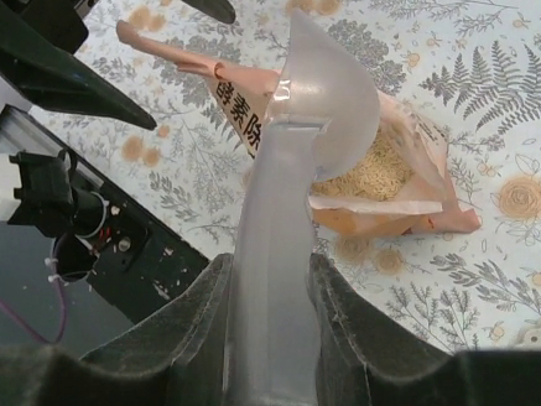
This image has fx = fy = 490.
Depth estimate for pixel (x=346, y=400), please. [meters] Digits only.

0.068

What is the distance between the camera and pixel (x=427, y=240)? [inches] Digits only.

19.2

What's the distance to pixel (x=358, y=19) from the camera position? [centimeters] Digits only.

58.7

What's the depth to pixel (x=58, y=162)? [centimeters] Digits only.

60.9

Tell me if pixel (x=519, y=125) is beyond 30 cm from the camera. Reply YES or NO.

YES

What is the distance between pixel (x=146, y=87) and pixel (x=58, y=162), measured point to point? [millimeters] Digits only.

181

